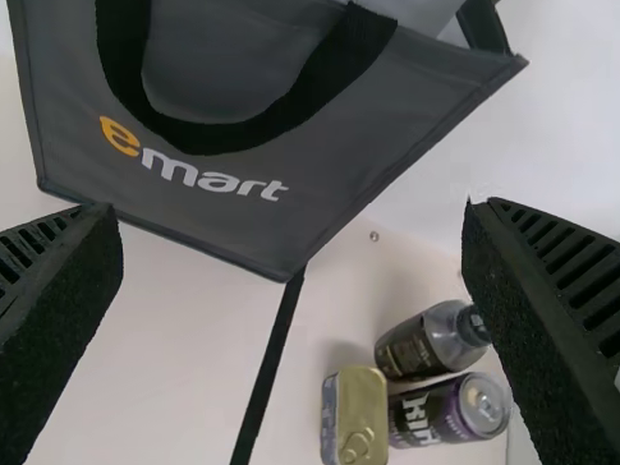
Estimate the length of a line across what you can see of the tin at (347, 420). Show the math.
Physical size: about 6.8 cm
Edge pixels: (321, 420), (387, 420)
Size in pixels = 387 - 321 = 66 px
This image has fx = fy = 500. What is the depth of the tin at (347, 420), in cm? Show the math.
Distance = focal length * physical size / size in pixels = 500 * 6.8 / 66 = 51.5 cm
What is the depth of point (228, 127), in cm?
31.8
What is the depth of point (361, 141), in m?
0.337
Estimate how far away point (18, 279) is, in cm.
8.6
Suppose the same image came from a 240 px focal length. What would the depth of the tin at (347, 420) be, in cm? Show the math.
Distance = focal length * physical size / size in pixels = 240 * 6.8 / 66 = 24.7 cm
